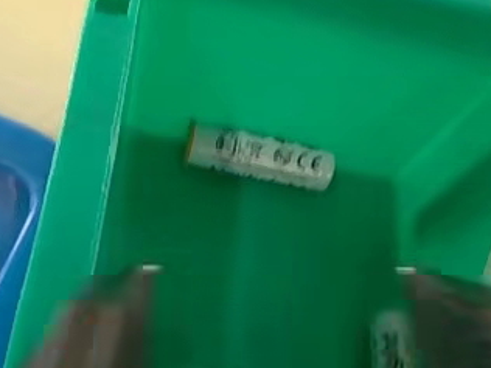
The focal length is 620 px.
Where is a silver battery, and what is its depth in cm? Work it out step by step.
Position in the image: (229, 149)
Opposite edges: (190, 142), (333, 171)
Span in pixels = √((333 − 190)² + (171 − 142)²) = 146 px
True span ≈ 5.2 cm
Distance = focal length × true span / span in pixels = 620 × 5.2 / 146 = 22.1 cm
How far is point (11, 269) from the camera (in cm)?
13.8
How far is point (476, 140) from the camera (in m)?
0.181
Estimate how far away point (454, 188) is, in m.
0.192
